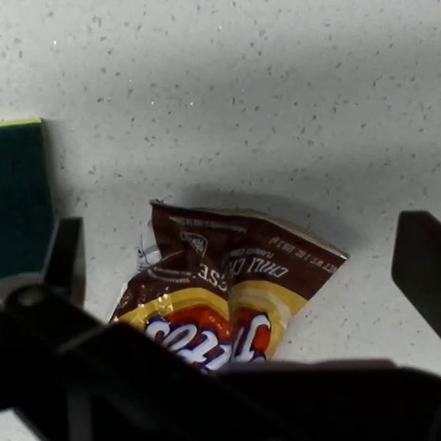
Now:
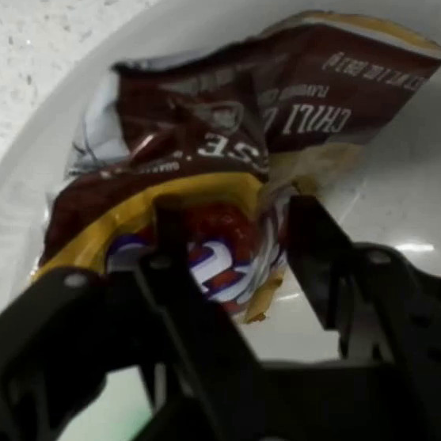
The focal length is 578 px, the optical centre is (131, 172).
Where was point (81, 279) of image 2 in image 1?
on the gripper
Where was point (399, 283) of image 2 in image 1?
on the gripper
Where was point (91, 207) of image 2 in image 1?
moved
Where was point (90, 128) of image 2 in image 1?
moved
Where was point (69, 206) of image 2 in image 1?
moved
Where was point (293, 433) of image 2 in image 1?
on the gripper
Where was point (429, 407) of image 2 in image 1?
on the gripper
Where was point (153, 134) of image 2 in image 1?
moved
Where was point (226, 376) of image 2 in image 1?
on the gripper
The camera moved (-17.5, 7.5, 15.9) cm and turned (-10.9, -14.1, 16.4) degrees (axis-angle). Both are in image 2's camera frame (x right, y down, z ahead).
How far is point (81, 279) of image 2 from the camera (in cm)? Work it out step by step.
In image 1: it moves with the camera, so can't triangulate
Depth by eye ≈ 11.9 cm
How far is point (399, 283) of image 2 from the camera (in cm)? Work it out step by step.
In image 1: it moves with the camera, so can't triangulate
Depth by eye ≈ 10.9 cm
